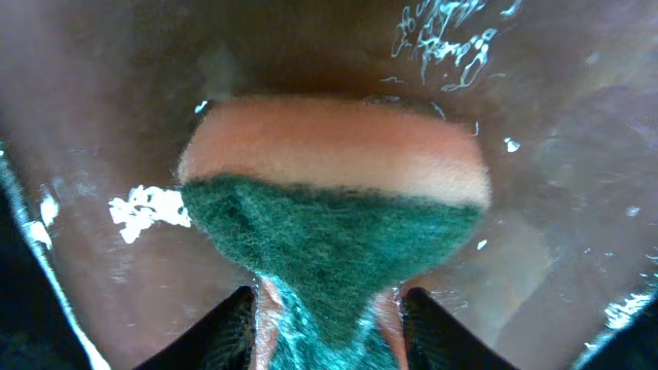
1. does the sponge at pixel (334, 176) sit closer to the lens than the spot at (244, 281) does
Yes.
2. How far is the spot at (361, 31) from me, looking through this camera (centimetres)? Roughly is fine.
Somewhere near 6 centimetres.
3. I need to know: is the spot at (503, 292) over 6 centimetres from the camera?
Yes.
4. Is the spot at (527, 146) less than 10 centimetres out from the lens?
Yes.
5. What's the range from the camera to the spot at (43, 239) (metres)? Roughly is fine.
That's 0.10 metres.
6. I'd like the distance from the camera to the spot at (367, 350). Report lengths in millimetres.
88 millimetres or so.
